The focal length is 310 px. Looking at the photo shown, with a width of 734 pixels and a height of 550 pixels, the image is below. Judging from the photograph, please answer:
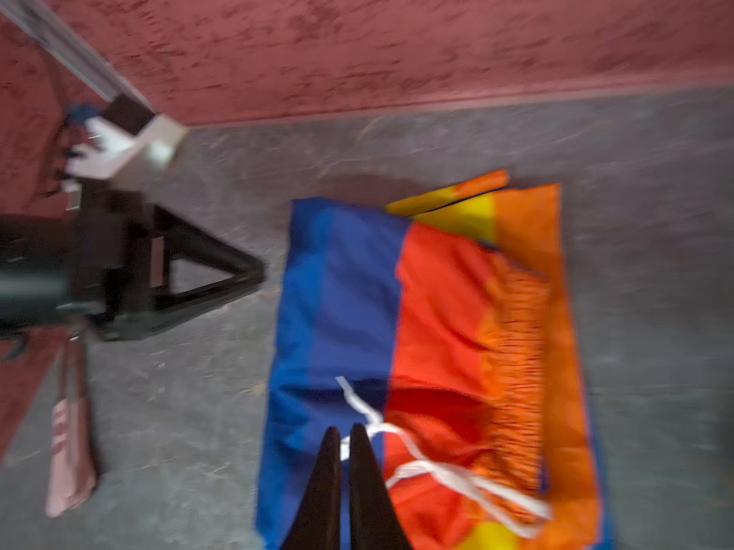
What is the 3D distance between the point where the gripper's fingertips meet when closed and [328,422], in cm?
16.3

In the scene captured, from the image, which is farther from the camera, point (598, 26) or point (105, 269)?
point (598, 26)

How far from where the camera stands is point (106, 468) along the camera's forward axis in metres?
0.353

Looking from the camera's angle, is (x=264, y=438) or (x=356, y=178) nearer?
(x=264, y=438)

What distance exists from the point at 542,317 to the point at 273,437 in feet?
0.761

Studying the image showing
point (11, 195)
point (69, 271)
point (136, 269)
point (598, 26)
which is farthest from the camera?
point (11, 195)

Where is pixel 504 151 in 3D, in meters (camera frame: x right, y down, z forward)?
(0.142, -0.122, 0.336)

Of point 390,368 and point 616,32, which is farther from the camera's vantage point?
point 616,32

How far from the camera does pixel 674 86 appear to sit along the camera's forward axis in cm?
30.5

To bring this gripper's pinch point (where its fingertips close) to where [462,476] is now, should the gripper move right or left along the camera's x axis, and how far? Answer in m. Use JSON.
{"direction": "right", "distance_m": 0.070}

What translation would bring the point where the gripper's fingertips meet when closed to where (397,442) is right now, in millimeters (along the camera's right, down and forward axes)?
(30, 64, 132)

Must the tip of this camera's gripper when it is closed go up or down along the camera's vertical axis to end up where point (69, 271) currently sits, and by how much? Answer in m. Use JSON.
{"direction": "up", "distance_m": 0.050}

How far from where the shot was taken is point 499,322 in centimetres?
23.2

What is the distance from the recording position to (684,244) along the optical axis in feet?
0.856

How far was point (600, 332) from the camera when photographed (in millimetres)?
258

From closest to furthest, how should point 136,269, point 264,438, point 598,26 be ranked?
point 136,269 → point 264,438 → point 598,26

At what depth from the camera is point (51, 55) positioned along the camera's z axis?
440 millimetres

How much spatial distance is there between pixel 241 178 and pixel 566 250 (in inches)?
16.48

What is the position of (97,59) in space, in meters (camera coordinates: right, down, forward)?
(-0.457, -0.341, 0.474)

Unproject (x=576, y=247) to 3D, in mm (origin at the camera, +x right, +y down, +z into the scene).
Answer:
(179, -23, 285)

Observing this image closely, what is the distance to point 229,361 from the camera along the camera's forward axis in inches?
13.84

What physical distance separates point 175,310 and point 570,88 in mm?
415

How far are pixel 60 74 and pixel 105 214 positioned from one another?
1.837ft

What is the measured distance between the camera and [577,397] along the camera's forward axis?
0.247m

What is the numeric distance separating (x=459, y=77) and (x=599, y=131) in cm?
15.6

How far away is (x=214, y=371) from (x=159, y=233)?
233mm

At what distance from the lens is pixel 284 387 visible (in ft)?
0.870
